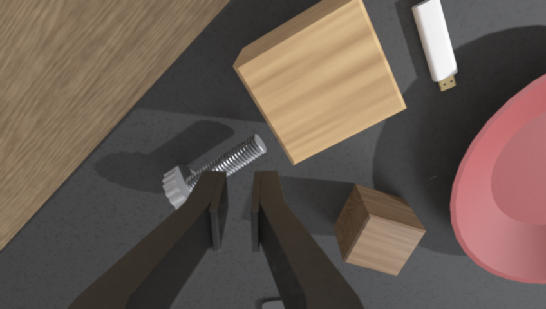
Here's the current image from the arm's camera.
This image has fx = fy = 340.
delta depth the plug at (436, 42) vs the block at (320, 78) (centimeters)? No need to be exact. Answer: 4 centimeters
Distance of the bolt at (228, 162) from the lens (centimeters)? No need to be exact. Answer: 18 centimeters
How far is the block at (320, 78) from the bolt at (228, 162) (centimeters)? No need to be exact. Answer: 7 centimeters
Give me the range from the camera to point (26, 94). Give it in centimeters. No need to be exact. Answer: 91 centimeters
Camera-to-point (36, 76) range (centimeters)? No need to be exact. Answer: 89 centimeters
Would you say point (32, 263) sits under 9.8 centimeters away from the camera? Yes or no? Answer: no
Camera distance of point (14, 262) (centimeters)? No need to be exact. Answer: 24 centimeters
